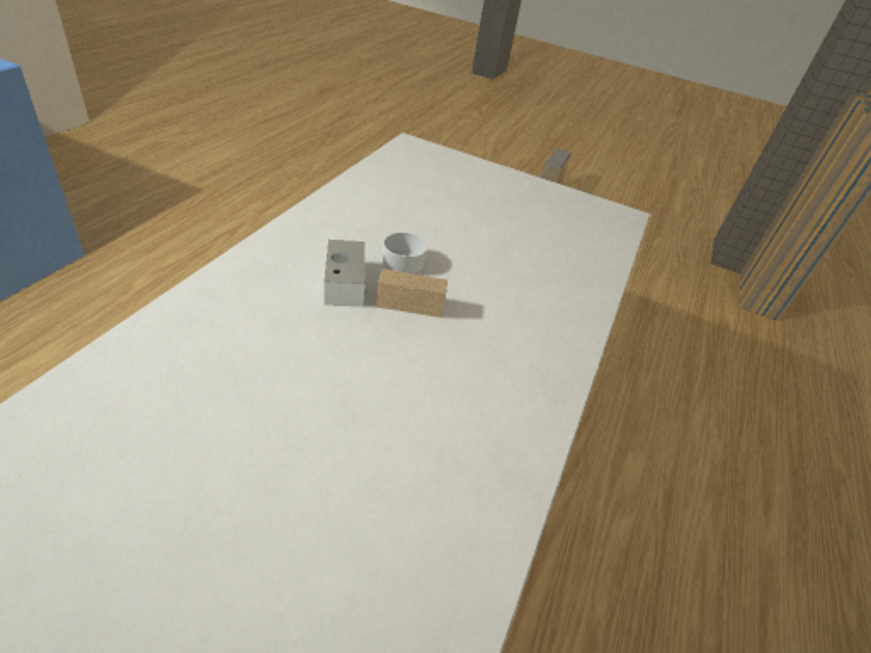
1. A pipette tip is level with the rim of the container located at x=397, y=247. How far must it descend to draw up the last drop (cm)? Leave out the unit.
3.1
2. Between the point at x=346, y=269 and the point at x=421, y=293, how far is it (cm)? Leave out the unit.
11.1
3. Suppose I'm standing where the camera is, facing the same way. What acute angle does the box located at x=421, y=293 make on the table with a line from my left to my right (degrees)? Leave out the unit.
6
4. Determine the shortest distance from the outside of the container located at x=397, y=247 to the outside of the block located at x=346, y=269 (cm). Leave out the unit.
2.8
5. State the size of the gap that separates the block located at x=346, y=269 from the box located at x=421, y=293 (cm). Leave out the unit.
1.8
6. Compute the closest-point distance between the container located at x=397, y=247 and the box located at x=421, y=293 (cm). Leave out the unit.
5.3
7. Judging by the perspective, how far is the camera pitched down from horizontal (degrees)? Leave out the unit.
41
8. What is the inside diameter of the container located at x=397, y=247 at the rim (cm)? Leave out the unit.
6.5
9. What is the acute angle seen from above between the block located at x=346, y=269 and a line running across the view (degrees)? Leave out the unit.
85
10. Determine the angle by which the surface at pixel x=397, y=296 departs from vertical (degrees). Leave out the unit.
0
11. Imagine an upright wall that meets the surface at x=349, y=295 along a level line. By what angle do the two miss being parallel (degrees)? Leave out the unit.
0
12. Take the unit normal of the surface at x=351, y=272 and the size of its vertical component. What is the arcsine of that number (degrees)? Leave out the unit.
89
